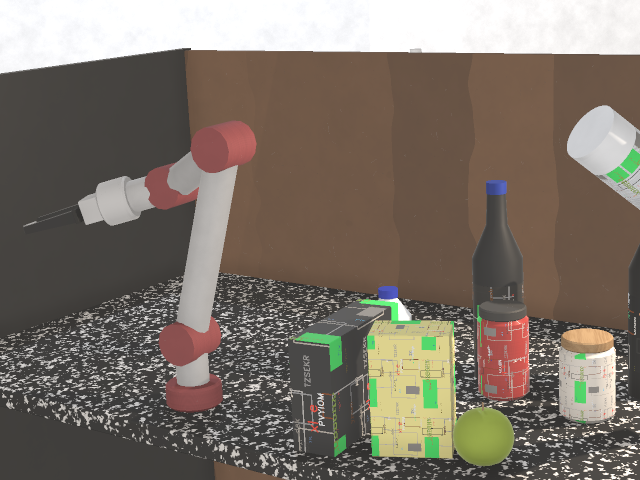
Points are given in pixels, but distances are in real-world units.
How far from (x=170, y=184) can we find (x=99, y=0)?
2.091 meters

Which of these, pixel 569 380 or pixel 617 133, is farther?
pixel 569 380

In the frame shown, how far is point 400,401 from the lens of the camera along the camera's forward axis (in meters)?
1.656

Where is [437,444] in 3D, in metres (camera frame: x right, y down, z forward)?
(0.152, 0.264, 1.660)

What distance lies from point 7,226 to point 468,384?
34.79 inches

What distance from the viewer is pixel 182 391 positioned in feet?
6.126

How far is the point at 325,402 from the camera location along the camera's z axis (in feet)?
5.484

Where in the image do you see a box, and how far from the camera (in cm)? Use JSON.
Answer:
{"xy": [412, 388], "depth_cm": 164.9}

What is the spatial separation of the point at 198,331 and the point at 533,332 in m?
0.620

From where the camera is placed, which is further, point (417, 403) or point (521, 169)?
point (521, 169)

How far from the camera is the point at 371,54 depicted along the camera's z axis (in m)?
2.342

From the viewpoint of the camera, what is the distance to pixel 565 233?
7.172 ft

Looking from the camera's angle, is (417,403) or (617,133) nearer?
(617,133)

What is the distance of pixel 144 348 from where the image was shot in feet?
7.180

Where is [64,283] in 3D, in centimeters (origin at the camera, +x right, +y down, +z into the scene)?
(-47.7, 8.1, 240.2)

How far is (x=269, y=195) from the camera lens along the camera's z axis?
100.58 inches

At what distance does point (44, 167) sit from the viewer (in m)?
2.335

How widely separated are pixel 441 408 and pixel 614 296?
0.623 m
